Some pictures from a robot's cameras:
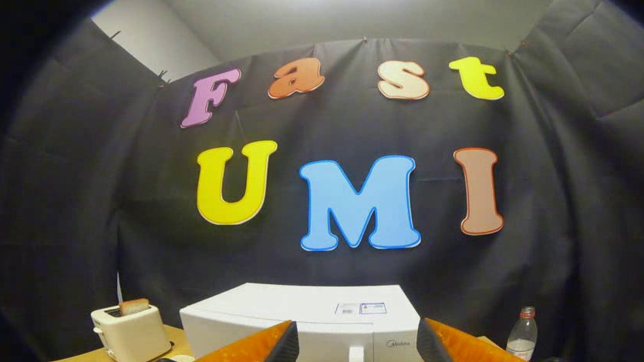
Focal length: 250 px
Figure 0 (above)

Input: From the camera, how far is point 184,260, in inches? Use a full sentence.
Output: The range from the camera to point 184,260 is 29.4 inches.
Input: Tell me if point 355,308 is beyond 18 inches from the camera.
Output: no
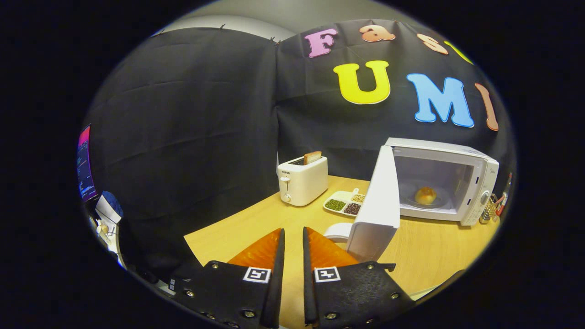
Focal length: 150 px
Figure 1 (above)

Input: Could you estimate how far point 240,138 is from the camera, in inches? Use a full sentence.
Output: The camera's distance to point 240,138 comes out to 30.1 inches.
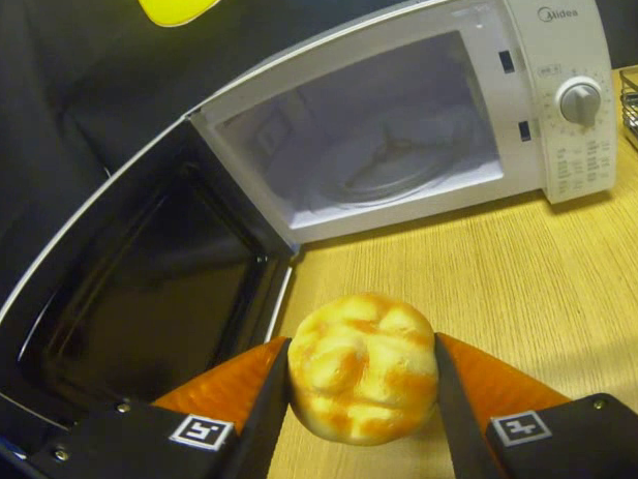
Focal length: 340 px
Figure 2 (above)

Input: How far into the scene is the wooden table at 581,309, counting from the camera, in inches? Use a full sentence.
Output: In camera coordinates, the wooden table at 581,309 has a depth of 7.9 inches.
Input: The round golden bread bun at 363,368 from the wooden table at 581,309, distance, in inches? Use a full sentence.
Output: Between the round golden bread bun at 363,368 and the wooden table at 581,309, the distance is 8.0 inches.
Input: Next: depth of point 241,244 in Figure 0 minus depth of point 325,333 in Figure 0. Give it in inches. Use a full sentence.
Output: The camera's distance to point 241,244 in Figure 0 is greater than its distance to point 325,333 in Figure 0 by 18.8 inches.
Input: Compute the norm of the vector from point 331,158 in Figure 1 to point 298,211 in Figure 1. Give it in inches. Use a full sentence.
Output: Point 331,158 in Figure 1 and point 298,211 in Figure 1 sit about 18.1 inches from each other.
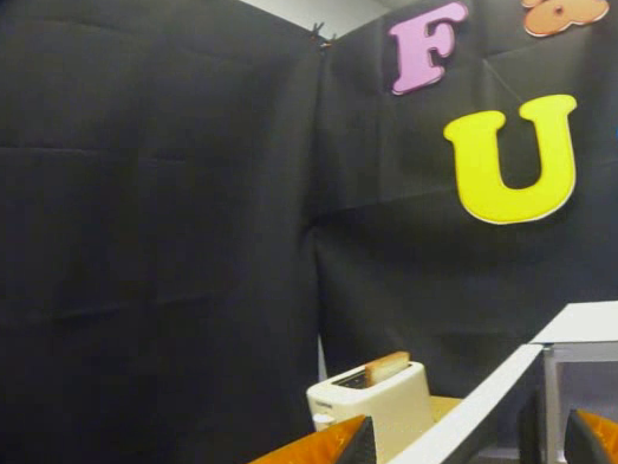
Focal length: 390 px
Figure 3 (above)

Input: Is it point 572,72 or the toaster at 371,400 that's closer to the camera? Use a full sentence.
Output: Looking at point 572,72 and the toaster at 371,400, the camera sits closer to the toaster at 371,400.
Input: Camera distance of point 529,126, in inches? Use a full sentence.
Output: From the look of it, point 529,126 is 28.0 inches from the camera.
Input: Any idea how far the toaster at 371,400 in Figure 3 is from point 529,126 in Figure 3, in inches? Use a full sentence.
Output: In the real scene, the toaster at 371,400 in Figure 3 and point 529,126 in Figure 3 are separated by 27.6 inches, point to point.
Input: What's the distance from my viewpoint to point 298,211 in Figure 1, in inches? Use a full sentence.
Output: Point 298,211 in Figure 1 is at a depth of 19.2 inches.
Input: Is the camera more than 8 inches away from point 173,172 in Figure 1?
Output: yes
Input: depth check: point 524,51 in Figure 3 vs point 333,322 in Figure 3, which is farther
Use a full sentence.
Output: Comparing how far point 524,51 in Figure 3 and point 333,322 in Figure 3 are from the camera, the farther is point 333,322 in Figure 3.
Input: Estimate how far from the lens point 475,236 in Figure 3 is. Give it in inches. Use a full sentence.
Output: Point 475,236 in Figure 3 lies at roughly 30.7 inches from the camera.
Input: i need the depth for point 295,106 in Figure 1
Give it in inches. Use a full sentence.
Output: Point 295,106 in Figure 1 appears at a camera distance of 34.2 inches.
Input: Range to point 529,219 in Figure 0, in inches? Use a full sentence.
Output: Point 529,219 in Figure 0 is at a depth of 21.6 inches.
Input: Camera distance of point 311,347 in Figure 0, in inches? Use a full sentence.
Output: The depth of point 311,347 in Figure 0 is 10.3 inches.
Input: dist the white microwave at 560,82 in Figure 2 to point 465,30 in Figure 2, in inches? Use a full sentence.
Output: A string stretched from the white microwave at 560,82 in Figure 2 to point 465,30 in Figure 2 would measure 3.4 inches.
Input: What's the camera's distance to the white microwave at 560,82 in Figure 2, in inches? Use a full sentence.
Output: The range from the camera to the white microwave at 560,82 in Figure 2 is 7.0 inches.
